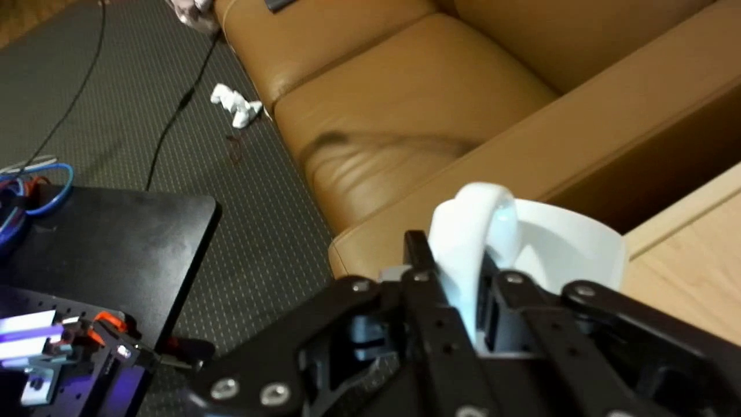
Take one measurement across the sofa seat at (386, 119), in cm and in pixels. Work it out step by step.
Actual size ≈ 51.0 cm
Edges: (303, 169), (504, 50)
Apparent size = √((504 − 303)² + (169 − 50)²) = 234 px
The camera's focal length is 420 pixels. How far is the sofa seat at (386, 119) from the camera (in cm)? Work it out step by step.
Distance = focal length × actual size ÷ apparent size = 420 × 51.0 ÷ 234 = 91.5 cm
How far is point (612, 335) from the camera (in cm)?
11.0
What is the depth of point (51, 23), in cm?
274.4
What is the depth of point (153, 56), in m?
2.221
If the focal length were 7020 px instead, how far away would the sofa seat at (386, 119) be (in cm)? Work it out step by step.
Distance = focal length × actual size ÷ apparent size = 7020 × 51.0 ÷ 234 = 1530.0 cm
